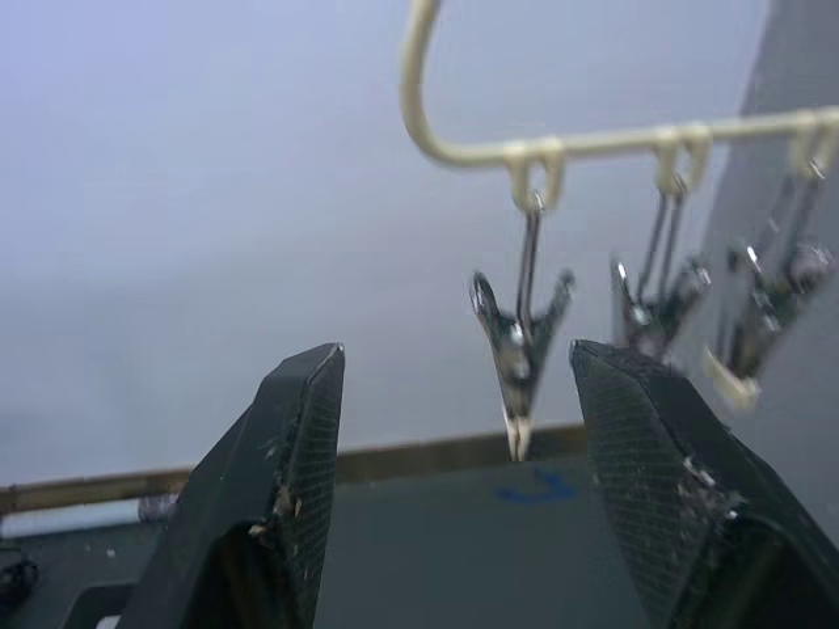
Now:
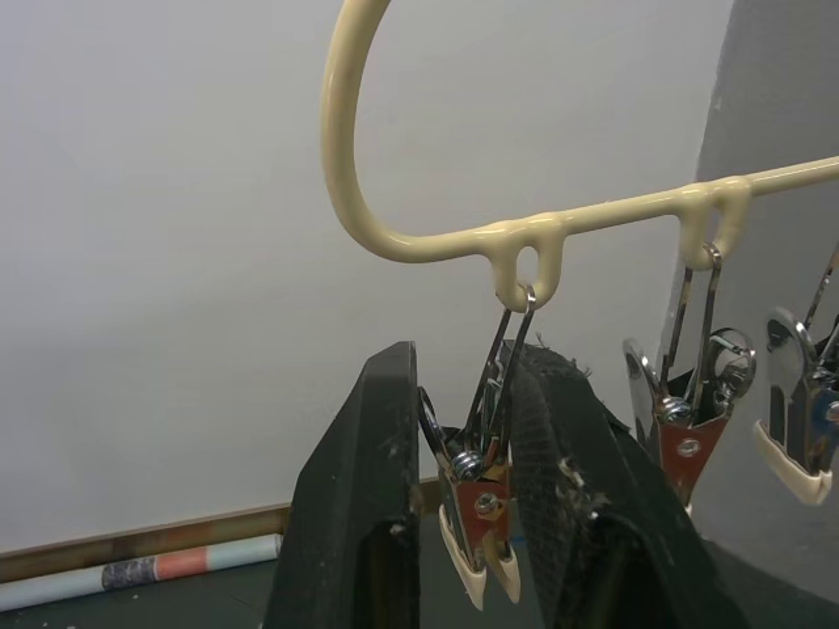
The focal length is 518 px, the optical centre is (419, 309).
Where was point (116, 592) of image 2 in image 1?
[149, 524]
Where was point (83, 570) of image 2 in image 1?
[120, 502]
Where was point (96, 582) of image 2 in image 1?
[133, 513]
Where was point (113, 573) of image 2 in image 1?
[148, 506]
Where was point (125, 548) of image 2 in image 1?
[158, 484]
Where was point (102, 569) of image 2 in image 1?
[138, 502]
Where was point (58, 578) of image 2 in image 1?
[99, 507]
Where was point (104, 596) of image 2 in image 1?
[139, 527]
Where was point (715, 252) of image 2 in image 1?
moved
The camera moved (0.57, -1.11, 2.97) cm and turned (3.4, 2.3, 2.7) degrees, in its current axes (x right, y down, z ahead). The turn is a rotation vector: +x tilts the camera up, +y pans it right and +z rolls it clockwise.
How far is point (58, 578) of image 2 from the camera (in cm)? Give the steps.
Same point in image 1: (99, 507)
Lens distortion: small
Corrected for the turn = (99, 507) rotated by (-3.4, -2.3, -2.7) degrees = (72, 565)
Shift in x = 72 - 58 = 14 px
Pixels from centre = 72 - 419 = -347 px
Depth = (focal length * move right - pixels from centre * move ahead) / shift = (518 * 0.57 - (-347) * 2.97) / 14 = (295.26 - (-1030.59)) / 14 = 1325.85 / 14 = 94.7 cm
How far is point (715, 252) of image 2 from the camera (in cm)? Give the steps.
Same point in image 1: it moved, so can't triangulate
Estimated depth ≈ 12.7 cm
